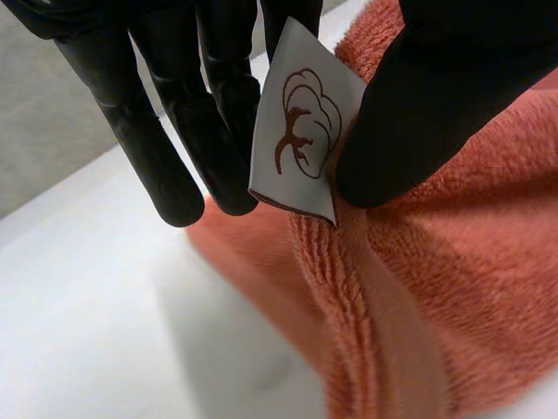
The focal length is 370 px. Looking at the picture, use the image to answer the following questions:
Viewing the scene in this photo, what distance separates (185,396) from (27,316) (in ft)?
0.60

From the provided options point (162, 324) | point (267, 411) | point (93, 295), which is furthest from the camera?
point (93, 295)

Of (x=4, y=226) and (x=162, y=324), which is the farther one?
(x=4, y=226)

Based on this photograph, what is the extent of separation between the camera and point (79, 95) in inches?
22.64

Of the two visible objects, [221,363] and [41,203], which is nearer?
[221,363]

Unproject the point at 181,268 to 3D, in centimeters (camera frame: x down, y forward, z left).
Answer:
(4.5, 27.6, 7.4)

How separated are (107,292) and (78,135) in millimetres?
410

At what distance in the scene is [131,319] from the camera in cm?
25.2

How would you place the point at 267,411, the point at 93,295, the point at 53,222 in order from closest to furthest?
the point at 267,411 → the point at 93,295 → the point at 53,222

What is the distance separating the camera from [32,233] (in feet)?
1.48

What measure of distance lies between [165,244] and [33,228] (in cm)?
26.9

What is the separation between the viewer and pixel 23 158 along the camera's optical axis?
56.7 centimetres

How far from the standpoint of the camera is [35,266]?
362mm

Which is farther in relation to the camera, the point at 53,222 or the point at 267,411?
the point at 53,222

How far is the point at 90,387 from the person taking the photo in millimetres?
220

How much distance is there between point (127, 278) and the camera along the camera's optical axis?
0.944 feet

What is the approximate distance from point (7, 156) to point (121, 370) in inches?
19.61

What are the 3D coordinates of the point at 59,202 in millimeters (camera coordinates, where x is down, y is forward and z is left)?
(-10, 504, 307)

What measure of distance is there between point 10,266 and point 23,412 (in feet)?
0.76

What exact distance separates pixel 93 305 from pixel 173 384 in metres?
0.11

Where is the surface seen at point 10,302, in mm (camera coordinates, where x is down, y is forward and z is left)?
(84, 323, 242)

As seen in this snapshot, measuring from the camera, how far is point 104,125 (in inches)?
23.81

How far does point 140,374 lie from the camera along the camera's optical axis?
0.22 m
